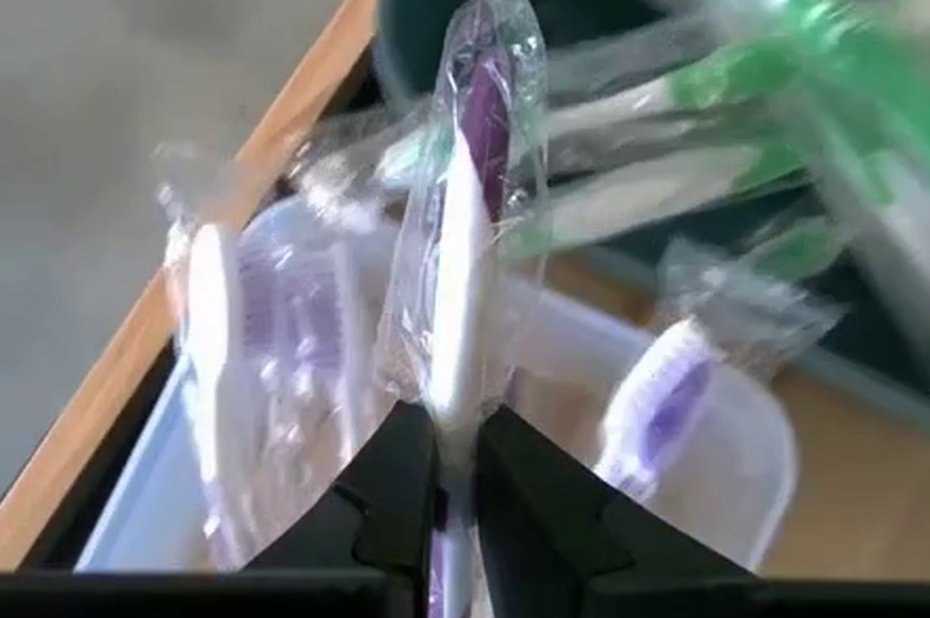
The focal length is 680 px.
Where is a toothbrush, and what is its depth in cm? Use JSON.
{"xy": [472, 209], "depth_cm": 9.5}
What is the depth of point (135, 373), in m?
0.200
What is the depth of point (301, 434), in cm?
14.1
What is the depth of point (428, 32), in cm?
14.1
